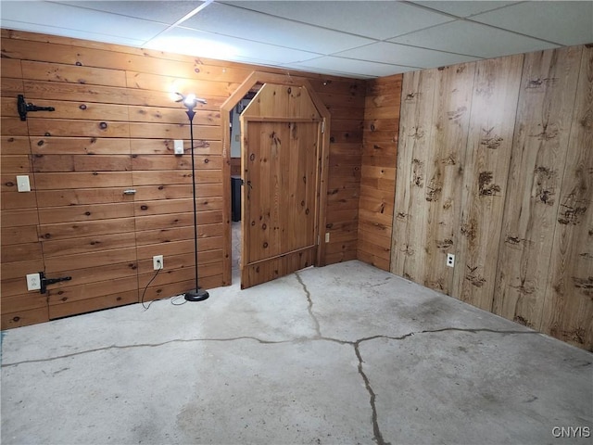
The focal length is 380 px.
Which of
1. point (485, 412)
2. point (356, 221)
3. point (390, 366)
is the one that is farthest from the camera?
point (356, 221)

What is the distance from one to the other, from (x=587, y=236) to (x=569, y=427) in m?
1.35

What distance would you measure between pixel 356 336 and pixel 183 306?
1523 mm

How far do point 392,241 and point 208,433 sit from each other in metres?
2.95

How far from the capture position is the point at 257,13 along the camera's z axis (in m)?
2.05

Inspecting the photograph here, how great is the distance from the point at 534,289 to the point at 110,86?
12.2 ft

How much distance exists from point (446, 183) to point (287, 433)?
8.82 feet

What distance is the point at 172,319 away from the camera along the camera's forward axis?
3.13 meters

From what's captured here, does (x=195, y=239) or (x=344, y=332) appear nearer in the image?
(x=344, y=332)

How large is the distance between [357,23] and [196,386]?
232cm

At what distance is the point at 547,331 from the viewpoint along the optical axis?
3025 millimetres

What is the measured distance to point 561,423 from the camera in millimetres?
2098

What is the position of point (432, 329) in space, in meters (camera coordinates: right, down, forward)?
(1.09, 0.86, 3.09)

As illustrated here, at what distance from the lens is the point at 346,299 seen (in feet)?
11.8

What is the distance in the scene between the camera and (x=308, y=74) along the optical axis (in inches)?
156

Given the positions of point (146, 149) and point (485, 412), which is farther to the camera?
point (146, 149)

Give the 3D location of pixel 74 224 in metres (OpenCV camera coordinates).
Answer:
(-1.74, 0.02, 3.01)

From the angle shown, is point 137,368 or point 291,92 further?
point 291,92

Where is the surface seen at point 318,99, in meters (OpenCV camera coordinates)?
(0.23, -1.30, 4.07)

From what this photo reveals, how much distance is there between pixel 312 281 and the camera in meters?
4.08

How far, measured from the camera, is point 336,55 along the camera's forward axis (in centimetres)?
306

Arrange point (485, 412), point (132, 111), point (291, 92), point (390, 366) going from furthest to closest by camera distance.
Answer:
point (291, 92) → point (132, 111) → point (390, 366) → point (485, 412)

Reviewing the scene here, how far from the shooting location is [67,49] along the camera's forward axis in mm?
2793
